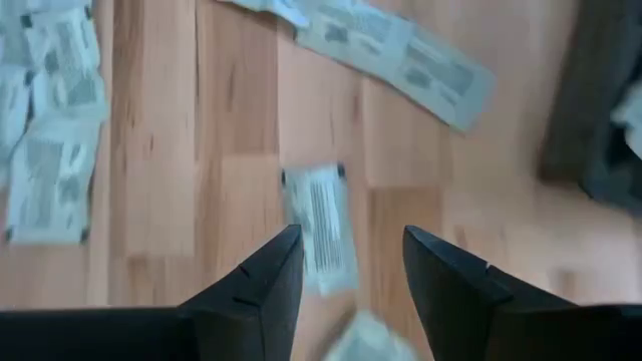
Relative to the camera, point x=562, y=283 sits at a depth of 161 mm.
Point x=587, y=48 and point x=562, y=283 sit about 113 mm from each other.
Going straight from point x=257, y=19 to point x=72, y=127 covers 112 mm.
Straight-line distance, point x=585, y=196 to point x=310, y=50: 160 mm.
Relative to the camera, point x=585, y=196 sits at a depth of 164 mm.
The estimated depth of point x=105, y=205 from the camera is 164 mm.
